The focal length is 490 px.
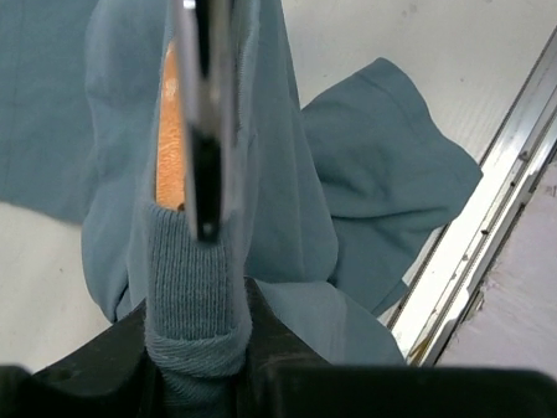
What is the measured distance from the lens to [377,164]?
1.263 ft

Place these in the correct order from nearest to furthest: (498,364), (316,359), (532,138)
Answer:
1. (316,359)
2. (498,364)
3. (532,138)

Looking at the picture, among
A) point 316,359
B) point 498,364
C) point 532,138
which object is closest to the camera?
point 316,359

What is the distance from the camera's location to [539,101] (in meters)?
0.391

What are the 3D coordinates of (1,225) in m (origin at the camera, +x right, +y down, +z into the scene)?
(-0.234, 0.013, 0.390)

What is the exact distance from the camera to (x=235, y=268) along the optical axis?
0.087 meters

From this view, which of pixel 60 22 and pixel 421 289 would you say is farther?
pixel 60 22

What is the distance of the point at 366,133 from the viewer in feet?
1.255

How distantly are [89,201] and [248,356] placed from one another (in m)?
0.338

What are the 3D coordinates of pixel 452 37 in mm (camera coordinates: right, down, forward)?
(134, -132, 397)

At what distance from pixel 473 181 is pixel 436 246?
0.183 feet

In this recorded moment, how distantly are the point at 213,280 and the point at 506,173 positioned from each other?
0.354 metres

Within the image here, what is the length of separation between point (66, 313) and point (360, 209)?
0.820ft

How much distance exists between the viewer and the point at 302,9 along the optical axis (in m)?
0.404

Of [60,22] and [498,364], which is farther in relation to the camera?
[60,22]

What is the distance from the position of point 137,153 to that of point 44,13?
0.165 m

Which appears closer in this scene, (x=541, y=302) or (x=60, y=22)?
(x=541, y=302)

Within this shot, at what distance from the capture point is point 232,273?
85 millimetres

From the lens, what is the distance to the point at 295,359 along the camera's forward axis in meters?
0.082

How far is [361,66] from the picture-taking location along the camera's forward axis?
1.301 ft

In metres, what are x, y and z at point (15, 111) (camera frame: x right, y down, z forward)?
(-0.227, -0.085, 0.403)

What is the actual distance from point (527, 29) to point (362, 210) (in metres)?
0.186

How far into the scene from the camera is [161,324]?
0.083 m
